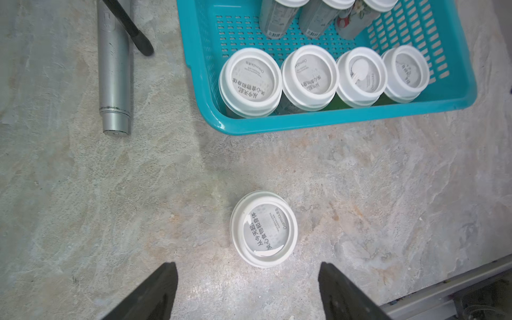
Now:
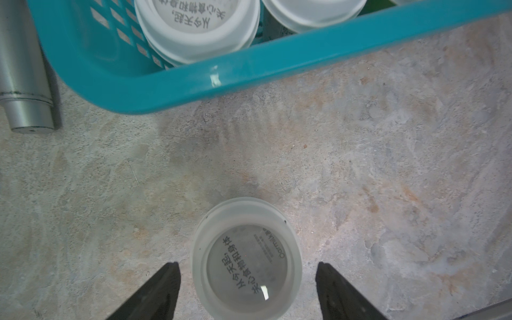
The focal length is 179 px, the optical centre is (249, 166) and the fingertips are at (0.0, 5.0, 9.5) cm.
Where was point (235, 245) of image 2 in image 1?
[258, 218]
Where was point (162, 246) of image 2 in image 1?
[190, 230]
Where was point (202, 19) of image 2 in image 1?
[253, 93]
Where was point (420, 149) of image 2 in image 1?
[363, 182]
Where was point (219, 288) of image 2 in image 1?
[249, 241]
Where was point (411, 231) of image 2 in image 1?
[358, 236]
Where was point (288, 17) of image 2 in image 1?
[295, 100]
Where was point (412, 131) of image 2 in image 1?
[357, 170]
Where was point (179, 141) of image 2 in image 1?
[212, 156]
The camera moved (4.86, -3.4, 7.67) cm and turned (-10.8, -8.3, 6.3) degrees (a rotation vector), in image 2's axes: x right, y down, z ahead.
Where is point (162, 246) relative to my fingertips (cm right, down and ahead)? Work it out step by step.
Match in image 1: (190, 230)
Lens distortion: small
Without the rotation = (190, 230) rotated by (10.8, 8.3, -6.3) degrees = (225, 197)
Shift in x = 225 - 162 = 63 px
Pixels from centre = 225 - 249 = -24 px
Depth = (focal length · move right - pixels from centre · move ahead) / shift = (179 · 4.86 - (-24) · 7.67) / 63 = (869.94 - (-184.08)) / 63 = 1054.02 / 63 = 16.7 cm
Right of the camera ≈ -8.1 cm
Down from the camera ≈ 7.0 cm
Offset = (right, down, depth) - fingertips = (-8.1, 7.0, 16.7) - (0.0, 5.0, 9.5) = (-8.1, 2.0, 7.2) cm
Between the fingers? no
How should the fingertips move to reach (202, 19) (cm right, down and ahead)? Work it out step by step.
Match in image 1: (253, 93)
Lens distortion: small
Without the rotation = (253, 93) rotated by (10.8, 8.3, -6.3) degrees = (270, 47)
Shift in x = 270 - 202 = 68 px
Pixels from centre = 270 - 249 = 21 px
Depth = (focal length · move right - pixels from centre · move ahead) / shift = (179 · 4.86 - 21 · 7.67) / 68 = (869.94 - 161.07) / 68 = 708.87 / 68 = 10.4 cm
Right of the camera ≈ -2.7 cm
Down from the camera ≈ -8.0 cm
Offset = (right, down, depth) - fingertips = (-2.7, -8.0, 10.4) - (0.0, 5.0, 9.5) = (-2.7, -13.0, 0.9) cm
Between the fingers? no
